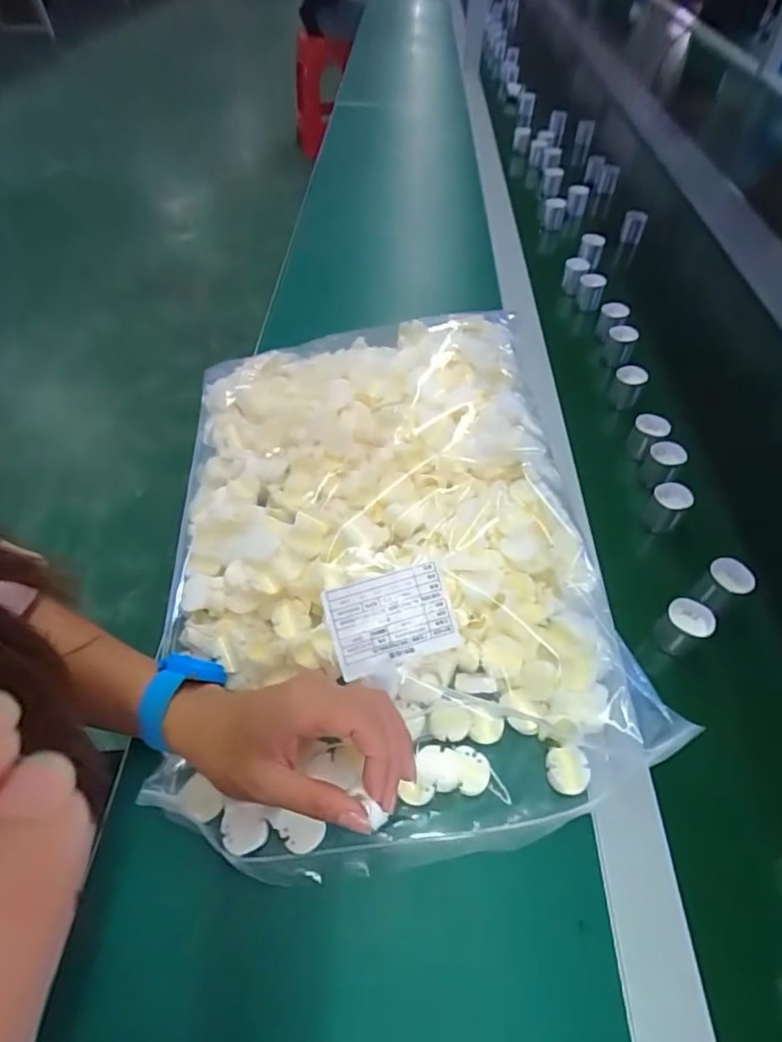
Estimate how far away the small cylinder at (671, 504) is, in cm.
47.5
